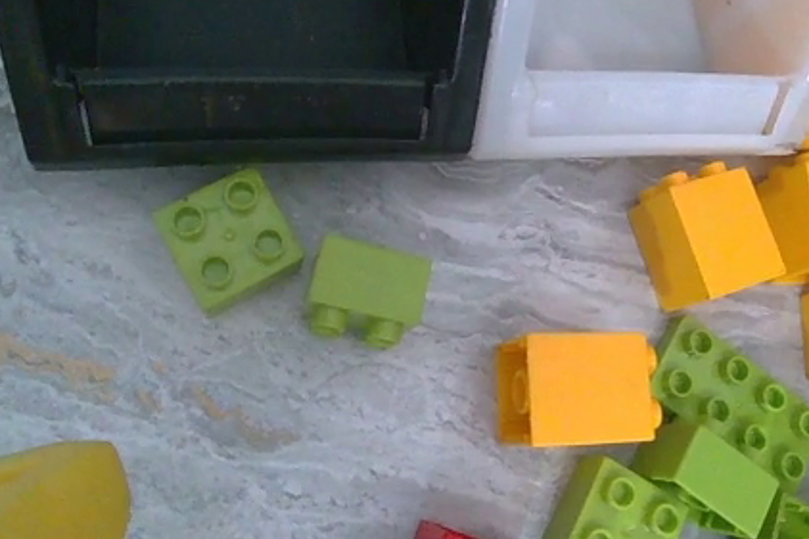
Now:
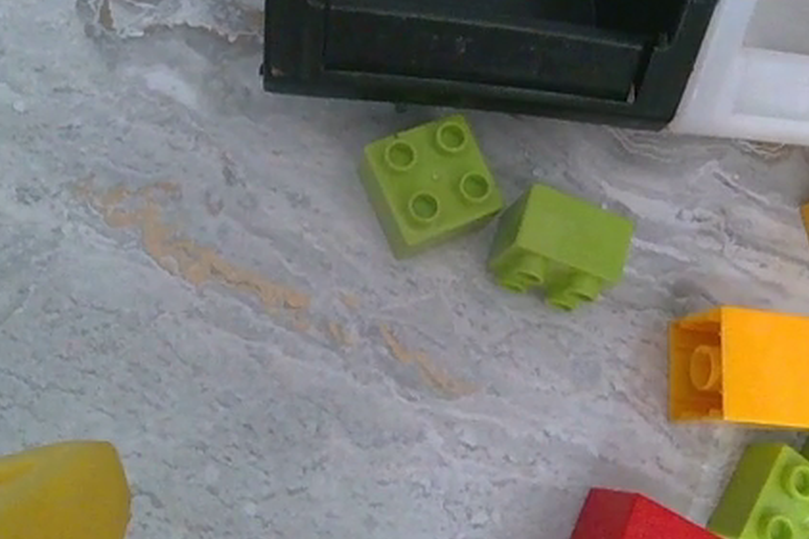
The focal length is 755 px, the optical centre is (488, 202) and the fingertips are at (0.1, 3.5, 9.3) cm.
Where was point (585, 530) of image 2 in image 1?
out of view
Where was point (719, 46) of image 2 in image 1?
[501, 77]
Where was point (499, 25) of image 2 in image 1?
[273, 79]
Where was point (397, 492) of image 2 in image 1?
out of view
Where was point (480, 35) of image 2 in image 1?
[252, 91]
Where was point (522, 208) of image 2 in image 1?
[317, 260]
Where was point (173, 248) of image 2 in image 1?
out of view
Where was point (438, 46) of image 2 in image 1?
[209, 108]
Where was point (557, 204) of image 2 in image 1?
[349, 254]
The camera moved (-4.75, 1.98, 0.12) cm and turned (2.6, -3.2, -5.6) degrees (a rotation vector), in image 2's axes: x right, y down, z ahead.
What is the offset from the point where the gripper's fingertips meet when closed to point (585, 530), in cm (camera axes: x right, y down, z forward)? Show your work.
In image 1: out of view, so can't triangulate
Estimated depth ~ 20.8 cm
Right of the camera = (x - centre x) * depth / focal length = (585 - 488) * 20.8 / 755 = 2.7 cm
Down from the camera = (y - centre y) * depth / focal length = (530 - 202) * 20.8 / 755 = 9.0 cm
Offset = (right, down, depth) - fingertips = (2.7, 9.0, 20.8) - (0.1, 3.5, 9.3) = (2.6, 5.5, 11.5) cm
Between the fingers? no
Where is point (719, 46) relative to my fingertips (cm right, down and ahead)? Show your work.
In image 1: (501, 77)
Lens distortion: small
Corrected for the turn = (501, 77) rotated by (-2.6, 3.2, 5.6) degrees = (553, 116)
Disparity in x = 553 - 719 = -166 px
Pixels from centre = 553 - 488 = 65 px
Depth = (focal length * move right - pixels from centre * move ahead) / disparity = (755 * (-4.75) - 65 * 0.12) / (-166) = (-3586.25 - 7.8) / (-166) = -3594.05 / (-166) = 21.7 cm
Right of the camera = (x - centre x) * depth / focal length = (719 - 488) * 21.7 / 755 = 6.6 cm
Down from the camera = (y - centre y) * depth / focal length = (46 - 202) * 21.7 / 755 = -4.5 cm
Offset = (right, down, depth) - fingertips = (6.6, -4.5, 21.7) - (0.1, 3.5, 9.3) = (6.5, -8.0, 12.4) cm
Between the fingers? no
